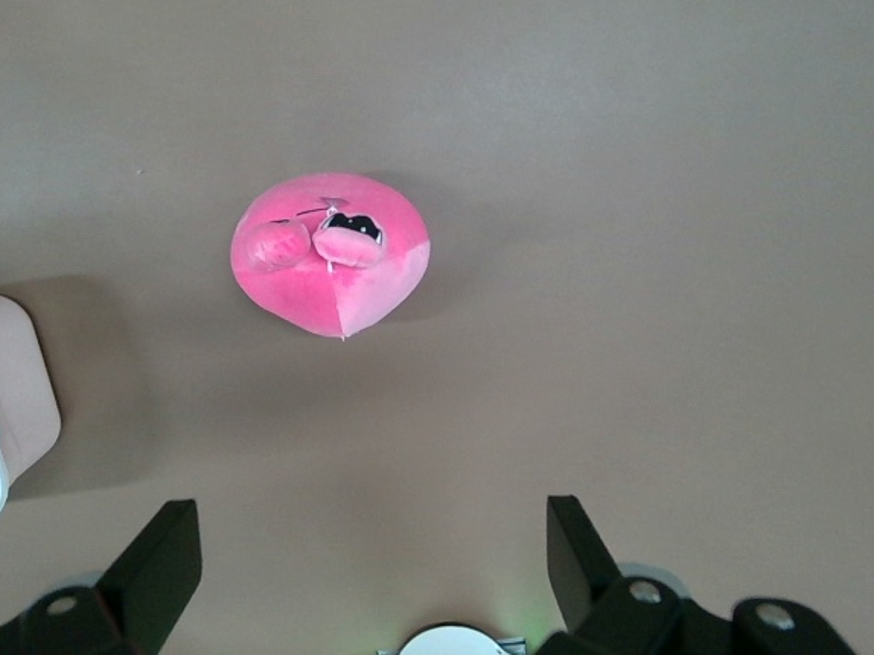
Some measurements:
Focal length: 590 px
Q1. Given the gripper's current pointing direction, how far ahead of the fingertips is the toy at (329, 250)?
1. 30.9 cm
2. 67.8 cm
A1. 1

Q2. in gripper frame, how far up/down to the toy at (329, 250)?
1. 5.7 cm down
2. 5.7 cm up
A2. 2

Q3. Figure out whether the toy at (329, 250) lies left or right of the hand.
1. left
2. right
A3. 1

